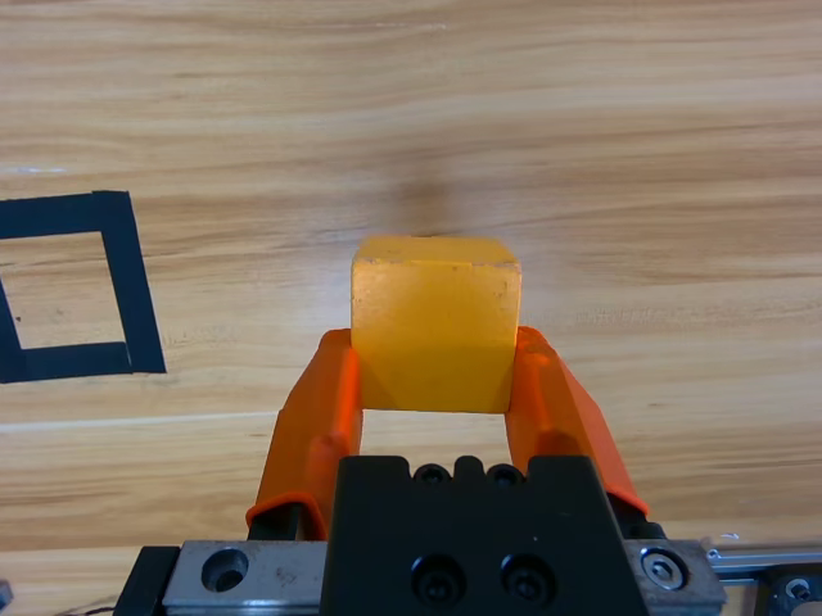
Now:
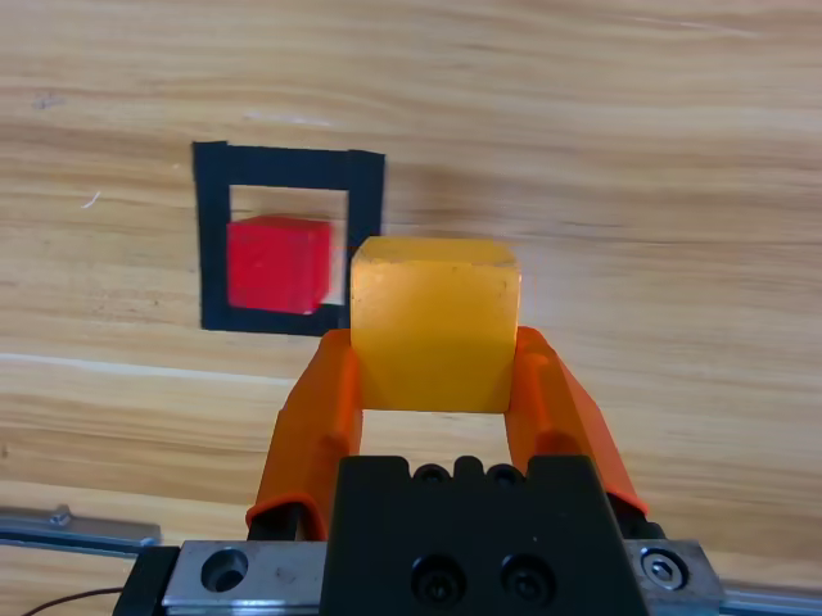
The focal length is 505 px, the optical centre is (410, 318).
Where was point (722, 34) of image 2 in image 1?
[416, 29]
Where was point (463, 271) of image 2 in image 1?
moved
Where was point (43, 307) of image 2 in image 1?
out of view
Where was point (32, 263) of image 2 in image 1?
out of view
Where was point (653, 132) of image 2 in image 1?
[376, 133]
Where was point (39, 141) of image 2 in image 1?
out of view
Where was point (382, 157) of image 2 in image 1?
[125, 194]
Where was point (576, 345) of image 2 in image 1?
hidden
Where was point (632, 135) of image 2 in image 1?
[357, 138]
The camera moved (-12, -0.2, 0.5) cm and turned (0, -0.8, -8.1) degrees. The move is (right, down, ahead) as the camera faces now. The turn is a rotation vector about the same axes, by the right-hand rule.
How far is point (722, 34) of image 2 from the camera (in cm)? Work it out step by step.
Same point in image 1: (416, 29)
Lens distortion: small
Without the rotation = (416, 29) rotated by (0, 0.8, 8.1) degrees = (464, 33)
Disparity in x = 464 - 722 = -258 px
Pixels from centre = 464 - 410 = 54 px
Depth = (focal length · move right - pixels from centre · move ahead) / disparity = (505 · (-12) - 54 · 0.5) / (-258) = (-6060 - 27) / (-258) = -6087 / (-258) = 23.6 cm
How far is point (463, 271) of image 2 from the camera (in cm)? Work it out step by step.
Same point in image 1: it moved, so can't triangulate
Depth by eye ≈ 12.2 cm
